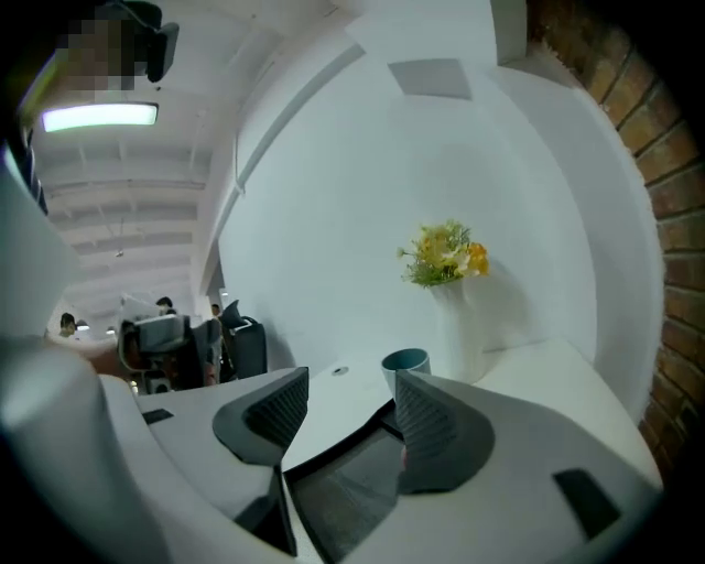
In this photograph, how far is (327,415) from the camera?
38.8 centimetres

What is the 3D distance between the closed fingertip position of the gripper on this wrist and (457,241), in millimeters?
310

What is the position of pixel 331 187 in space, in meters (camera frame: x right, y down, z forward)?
(-0.089, -0.380, 0.603)

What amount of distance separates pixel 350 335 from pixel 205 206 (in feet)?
9.575

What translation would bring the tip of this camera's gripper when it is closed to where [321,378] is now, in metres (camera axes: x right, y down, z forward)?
(-0.121, 0.323, 0.497)

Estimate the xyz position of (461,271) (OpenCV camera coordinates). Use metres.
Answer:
(0.186, -0.021, 0.258)

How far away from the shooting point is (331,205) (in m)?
0.614

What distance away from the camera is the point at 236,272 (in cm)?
132.5

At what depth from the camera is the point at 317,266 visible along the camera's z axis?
0.697 meters

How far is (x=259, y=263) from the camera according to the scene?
3.349ft

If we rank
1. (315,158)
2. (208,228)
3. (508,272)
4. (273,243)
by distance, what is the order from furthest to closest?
1. (208,228)
2. (273,243)
3. (315,158)
4. (508,272)

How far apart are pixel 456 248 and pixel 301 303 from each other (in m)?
0.706

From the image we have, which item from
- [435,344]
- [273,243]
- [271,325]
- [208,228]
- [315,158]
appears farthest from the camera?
[208,228]

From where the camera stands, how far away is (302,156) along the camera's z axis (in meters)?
0.678

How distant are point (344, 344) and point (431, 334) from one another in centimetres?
35.8

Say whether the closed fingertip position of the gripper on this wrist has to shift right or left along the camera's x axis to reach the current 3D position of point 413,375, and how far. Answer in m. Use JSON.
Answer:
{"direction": "right", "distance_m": 0.045}

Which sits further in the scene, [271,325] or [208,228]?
[208,228]

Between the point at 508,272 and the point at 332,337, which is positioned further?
the point at 332,337

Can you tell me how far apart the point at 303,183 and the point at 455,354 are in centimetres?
85.7

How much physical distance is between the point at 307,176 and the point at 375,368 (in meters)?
0.848

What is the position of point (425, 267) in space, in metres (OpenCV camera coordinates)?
(0.142, -0.033, 0.312)

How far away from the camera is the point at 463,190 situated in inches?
14.11

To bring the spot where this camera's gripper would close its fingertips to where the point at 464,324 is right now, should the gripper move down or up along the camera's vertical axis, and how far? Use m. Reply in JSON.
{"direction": "down", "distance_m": 0.030}

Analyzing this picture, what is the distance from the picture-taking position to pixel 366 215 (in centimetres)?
53.5

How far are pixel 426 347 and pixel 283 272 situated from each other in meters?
0.757

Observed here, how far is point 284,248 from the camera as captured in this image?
0.826 meters

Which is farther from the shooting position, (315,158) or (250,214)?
(250,214)
